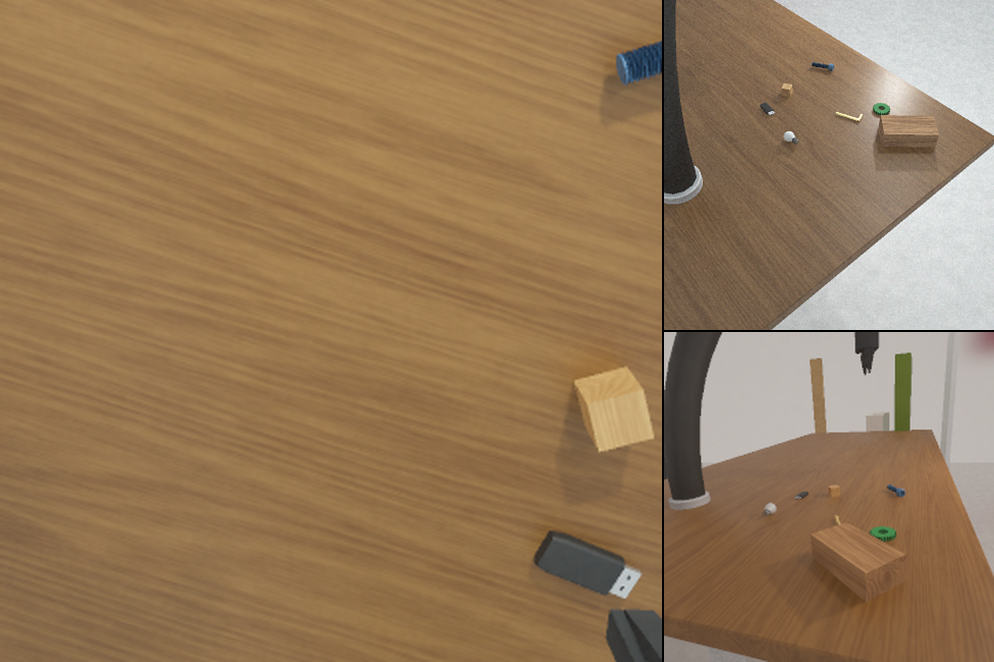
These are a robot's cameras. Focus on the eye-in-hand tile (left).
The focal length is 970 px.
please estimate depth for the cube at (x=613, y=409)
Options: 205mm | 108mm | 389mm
389mm
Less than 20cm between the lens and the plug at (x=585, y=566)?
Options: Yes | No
No
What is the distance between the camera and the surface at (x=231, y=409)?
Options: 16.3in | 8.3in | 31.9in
16.3in
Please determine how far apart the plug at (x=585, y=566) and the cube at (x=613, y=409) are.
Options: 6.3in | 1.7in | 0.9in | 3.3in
3.3in
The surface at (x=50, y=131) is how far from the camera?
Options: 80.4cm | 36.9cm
36.9cm
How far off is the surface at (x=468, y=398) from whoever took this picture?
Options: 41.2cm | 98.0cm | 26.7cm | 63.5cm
41.2cm
